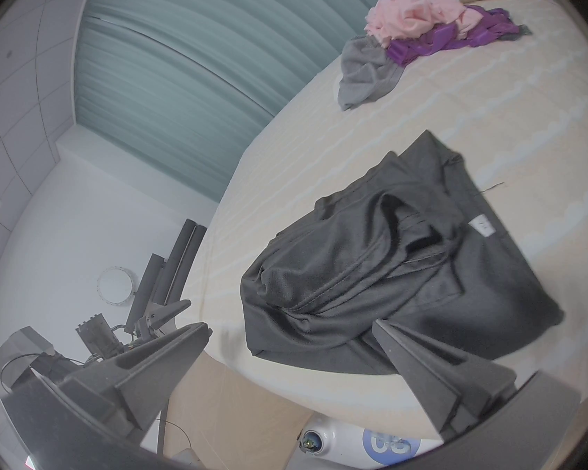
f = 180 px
please estimate depth for the point at (x=363, y=104)
Answer in a sentence. Answer: The point at (x=363, y=104) sits about 31.3 cm away.
I need to know if the point at (x=209, y=125) is closer than 70 cm to the camera. (Y/N) Answer: N.
Is the point at (x=364, y=221) more than 10 cm from where the picture was taken? (Y/N) Answer: Y.
Could you estimate how far the point at (x=187, y=255) is from the camera? Tell me briefly. Answer: Maybe 215.6 cm.
i need the depth for the point at (x=377, y=199)
Tell me briefly. Answer: Approximately 14.4 cm.
